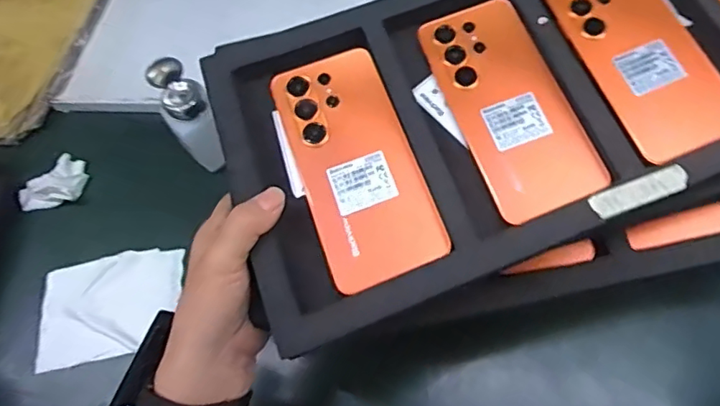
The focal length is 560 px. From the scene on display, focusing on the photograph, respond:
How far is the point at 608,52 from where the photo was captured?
0.376m

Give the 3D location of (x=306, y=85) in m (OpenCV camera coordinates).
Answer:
(-0.037, -0.086, 0.401)

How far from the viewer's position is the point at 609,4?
38.9 centimetres

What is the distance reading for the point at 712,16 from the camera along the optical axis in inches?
14.63

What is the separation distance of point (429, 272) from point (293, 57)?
0.188 m

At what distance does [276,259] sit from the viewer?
0.359m

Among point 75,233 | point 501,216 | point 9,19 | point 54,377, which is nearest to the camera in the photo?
point 501,216

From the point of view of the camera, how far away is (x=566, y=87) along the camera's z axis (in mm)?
374

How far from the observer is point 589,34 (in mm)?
385

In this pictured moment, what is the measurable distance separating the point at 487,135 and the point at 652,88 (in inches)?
4.75

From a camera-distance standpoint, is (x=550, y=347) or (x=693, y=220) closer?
(x=693, y=220)

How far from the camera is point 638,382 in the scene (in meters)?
0.477

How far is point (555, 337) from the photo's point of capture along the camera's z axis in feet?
1.658

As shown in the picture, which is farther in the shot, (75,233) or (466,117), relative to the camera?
(75,233)

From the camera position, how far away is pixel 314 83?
15.82 inches

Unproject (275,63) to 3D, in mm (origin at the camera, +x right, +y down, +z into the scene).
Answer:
(-60, -103, 409)

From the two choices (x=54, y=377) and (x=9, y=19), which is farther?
(x=9, y=19)

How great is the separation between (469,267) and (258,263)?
0.130 m

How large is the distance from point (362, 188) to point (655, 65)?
22.4cm

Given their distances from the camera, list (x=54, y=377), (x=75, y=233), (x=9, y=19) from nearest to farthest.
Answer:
(x=54, y=377)
(x=75, y=233)
(x=9, y=19)

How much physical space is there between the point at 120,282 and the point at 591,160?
1.492ft

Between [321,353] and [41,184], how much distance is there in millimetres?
341

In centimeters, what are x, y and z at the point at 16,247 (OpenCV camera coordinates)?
(-33.8, 4.1, 60.4)
